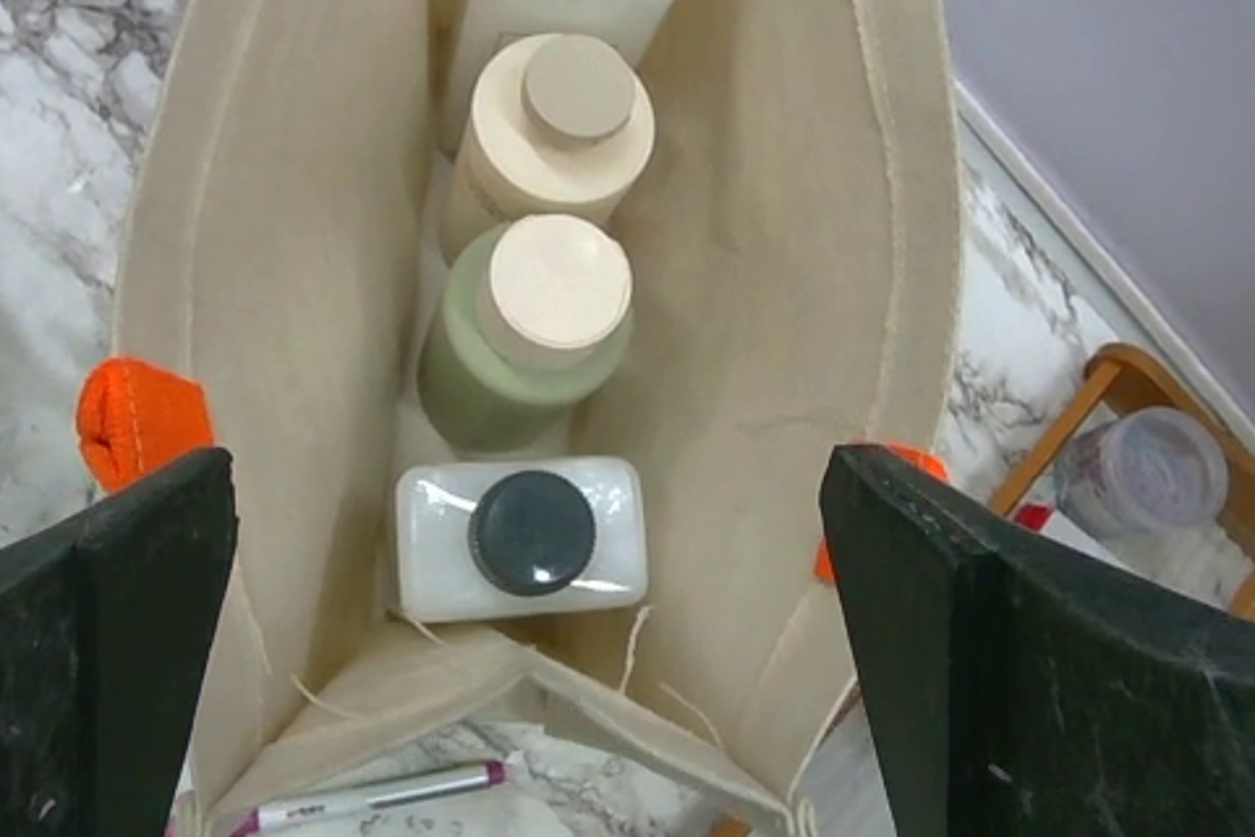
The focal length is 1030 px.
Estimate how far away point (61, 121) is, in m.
0.47
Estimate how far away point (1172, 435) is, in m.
0.50
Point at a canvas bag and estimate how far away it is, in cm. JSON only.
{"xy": [790, 223], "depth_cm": 35.0}
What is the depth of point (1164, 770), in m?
0.07
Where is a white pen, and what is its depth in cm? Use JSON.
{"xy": [458, 780], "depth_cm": 43.1}
